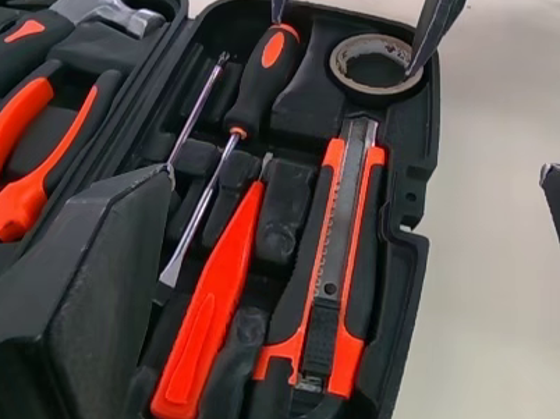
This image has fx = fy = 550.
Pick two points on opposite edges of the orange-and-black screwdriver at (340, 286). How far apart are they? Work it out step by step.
Actual span ≈ 3.4 cm
Edge pixels: (294, 271), (373, 297)
Span in the image = sqrt((373 - 294)^2 + (297 - 271)^2) = 83 px
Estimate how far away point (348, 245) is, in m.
0.23
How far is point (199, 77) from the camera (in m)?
0.30
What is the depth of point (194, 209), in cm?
24.5
